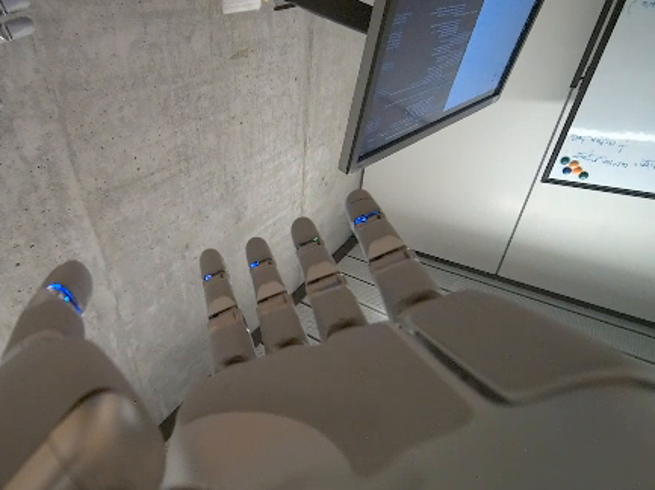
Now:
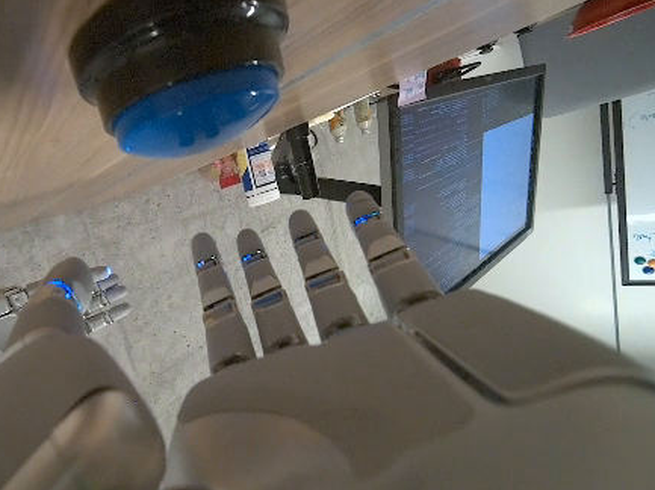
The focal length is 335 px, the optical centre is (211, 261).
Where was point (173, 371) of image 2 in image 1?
[120, 192]
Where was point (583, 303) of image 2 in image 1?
[496, 196]
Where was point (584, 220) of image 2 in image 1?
[533, 115]
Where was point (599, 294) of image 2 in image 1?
[515, 188]
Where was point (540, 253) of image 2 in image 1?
[488, 143]
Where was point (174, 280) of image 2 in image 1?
[127, 90]
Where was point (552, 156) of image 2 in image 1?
[543, 37]
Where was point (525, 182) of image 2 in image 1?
[515, 38]
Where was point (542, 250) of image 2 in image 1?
[491, 140]
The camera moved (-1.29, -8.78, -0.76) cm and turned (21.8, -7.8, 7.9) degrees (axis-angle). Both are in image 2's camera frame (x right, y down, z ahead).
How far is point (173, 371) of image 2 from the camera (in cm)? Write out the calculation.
Same point in image 1: (120, 192)
Lens distortion: small, but non-square pixels can throw off triangulation
Estimated depth ≈ 109.8 cm
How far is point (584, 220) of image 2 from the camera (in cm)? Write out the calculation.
Same point in image 1: (533, 115)
Lens distortion: small, but non-square pixels can throw off triangulation
Estimated depth ≈ 157.4 cm
